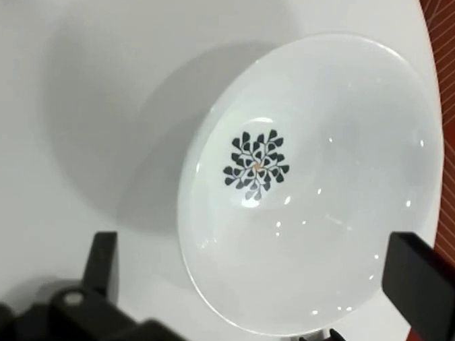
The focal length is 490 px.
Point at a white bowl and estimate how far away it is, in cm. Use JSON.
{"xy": [313, 163], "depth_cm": 30.0}
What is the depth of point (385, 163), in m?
0.274
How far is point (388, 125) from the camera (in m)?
0.261
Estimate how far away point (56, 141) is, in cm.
24.4
